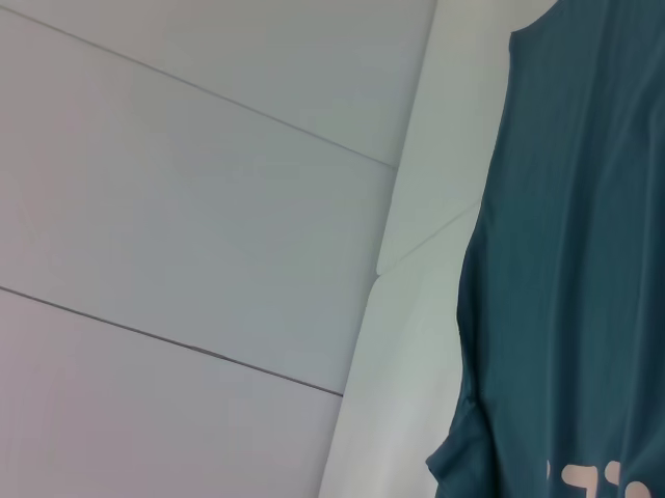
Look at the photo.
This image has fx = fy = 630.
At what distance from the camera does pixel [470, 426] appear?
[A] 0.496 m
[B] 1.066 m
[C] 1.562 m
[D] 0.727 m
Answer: [A]
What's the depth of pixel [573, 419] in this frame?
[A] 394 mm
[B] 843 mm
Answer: [A]
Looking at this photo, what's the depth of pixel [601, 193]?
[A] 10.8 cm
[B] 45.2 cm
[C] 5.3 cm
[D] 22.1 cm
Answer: [B]
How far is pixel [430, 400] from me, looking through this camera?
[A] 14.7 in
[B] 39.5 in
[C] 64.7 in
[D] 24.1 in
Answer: [D]
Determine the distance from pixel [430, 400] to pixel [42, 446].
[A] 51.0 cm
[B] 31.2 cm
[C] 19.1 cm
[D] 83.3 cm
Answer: [A]
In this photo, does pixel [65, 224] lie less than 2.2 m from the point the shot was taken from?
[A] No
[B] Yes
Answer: [B]
